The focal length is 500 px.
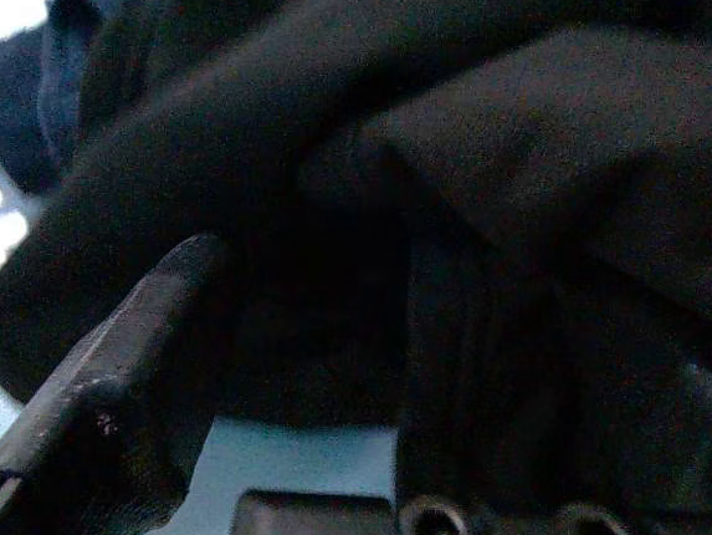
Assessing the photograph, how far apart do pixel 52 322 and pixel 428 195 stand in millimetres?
80

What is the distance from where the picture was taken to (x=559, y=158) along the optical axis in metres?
0.062

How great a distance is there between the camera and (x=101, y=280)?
99 mm

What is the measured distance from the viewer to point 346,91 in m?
0.075

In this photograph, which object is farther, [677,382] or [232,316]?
[232,316]

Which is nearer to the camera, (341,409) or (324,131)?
(324,131)

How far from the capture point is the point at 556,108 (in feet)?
0.207

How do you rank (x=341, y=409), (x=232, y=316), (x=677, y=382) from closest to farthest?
(x=677, y=382) < (x=232, y=316) < (x=341, y=409)

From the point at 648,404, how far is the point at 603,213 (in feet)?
0.097

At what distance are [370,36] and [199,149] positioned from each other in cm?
3.2

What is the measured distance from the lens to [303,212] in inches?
3.58

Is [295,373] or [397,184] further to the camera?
[295,373]

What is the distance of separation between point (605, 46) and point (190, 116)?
62mm

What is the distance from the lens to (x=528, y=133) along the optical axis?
6.4 cm

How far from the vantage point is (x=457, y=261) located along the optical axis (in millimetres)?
92

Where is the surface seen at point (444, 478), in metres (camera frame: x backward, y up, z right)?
(-0.095, -0.039, 0.016)

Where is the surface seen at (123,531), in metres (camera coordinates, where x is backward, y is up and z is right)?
(-0.064, -0.033, -0.029)

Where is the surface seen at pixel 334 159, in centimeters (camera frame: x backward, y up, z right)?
(-7.9, 1.7, -0.3)

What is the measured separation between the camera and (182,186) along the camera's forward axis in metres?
0.085

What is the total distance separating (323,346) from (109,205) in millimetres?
52

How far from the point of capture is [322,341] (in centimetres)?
11.2

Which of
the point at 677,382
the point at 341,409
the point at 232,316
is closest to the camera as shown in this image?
the point at 677,382
